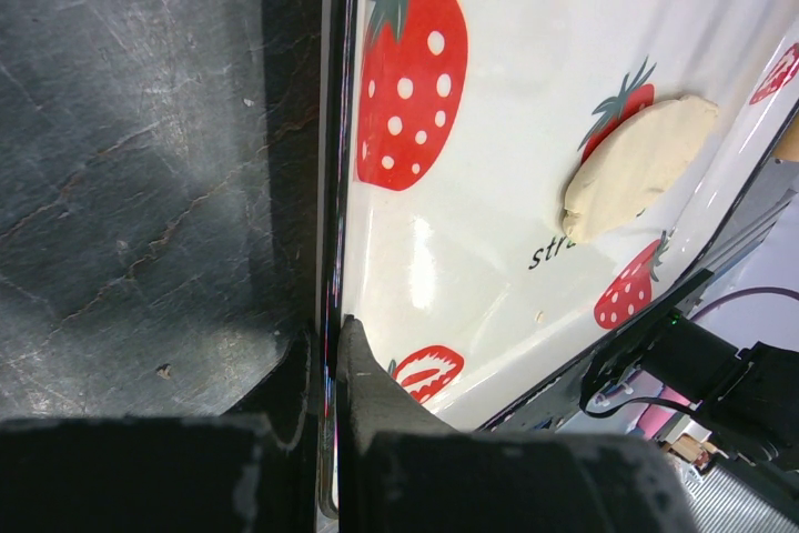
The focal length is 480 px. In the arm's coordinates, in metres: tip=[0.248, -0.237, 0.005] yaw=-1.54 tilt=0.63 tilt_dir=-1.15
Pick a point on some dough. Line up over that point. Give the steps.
Dough: at (640, 160)
Spot straight below the gripper: (322, 320)
Error right in the image ≈ 0.169 m
Error up in the image ≈ 0.012 m
Image right, in the arm's axes = (cos(yaw), sin(yaw)) = (cos(-1.54), sin(-1.54)) = (0.031, -1.000)
Image up, in the arm's axes = (-sin(yaw), cos(yaw)) = (1.000, 0.031)
Move = error right · image right + error up · image up = 0.169 · (0.031, -1.000) + 0.012 · (1.000, 0.031) = (0.017, -0.169) m
Target = tip + move = (0.248, -0.237) + (0.017, -0.169) = (0.265, -0.406) m
Length of the move = √(0.017² + (-0.169)²) = 0.170 m
Lined up before the move (within 0.02 m)? 0.170 ≥ 0.02, so no
